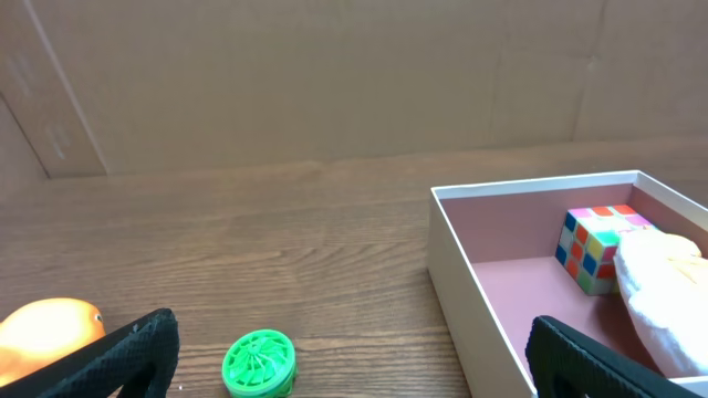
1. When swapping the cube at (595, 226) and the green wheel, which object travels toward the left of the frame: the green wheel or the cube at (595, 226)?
The cube.
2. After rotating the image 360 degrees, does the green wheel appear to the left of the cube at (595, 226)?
Yes.
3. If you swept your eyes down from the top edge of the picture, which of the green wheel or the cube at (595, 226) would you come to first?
The cube.
